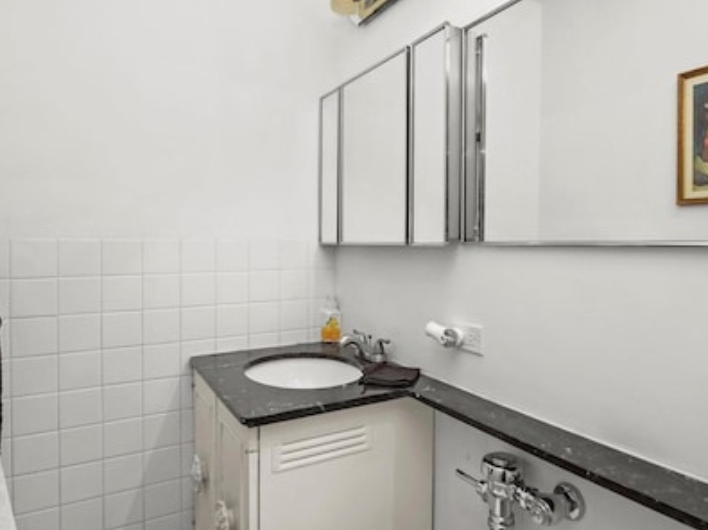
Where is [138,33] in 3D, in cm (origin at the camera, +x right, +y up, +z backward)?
(-73, 81, -169)

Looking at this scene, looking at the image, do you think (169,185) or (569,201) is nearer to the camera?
(569,201)

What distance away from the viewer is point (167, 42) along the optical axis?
173 cm

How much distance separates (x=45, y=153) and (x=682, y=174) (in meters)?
1.76

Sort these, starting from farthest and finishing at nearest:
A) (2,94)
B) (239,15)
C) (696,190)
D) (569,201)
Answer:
1. (239,15)
2. (2,94)
3. (569,201)
4. (696,190)

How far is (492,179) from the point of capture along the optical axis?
4.03ft

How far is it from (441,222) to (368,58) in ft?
2.73

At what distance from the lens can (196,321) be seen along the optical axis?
1.81 metres

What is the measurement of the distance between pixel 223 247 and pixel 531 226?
117 cm

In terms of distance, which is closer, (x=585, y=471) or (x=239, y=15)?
(x=585, y=471)

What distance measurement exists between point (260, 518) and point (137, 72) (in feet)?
4.77

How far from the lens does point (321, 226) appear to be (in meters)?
2.01

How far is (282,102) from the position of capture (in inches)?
75.8

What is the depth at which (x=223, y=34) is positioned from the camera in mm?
1810

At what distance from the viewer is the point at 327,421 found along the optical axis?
4.27 ft

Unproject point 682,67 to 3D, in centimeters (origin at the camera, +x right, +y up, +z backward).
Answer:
(60, 36, -81)

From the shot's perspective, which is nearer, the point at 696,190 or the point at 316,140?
the point at 696,190

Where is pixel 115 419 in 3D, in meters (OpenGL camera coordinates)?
(-0.78, -0.51, -1.72)

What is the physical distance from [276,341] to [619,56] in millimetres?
1519

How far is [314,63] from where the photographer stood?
1.97 m

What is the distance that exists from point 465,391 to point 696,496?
0.62 metres

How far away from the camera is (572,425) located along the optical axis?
3.40 feet

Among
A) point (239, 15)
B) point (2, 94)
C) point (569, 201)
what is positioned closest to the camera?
point (569, 201)
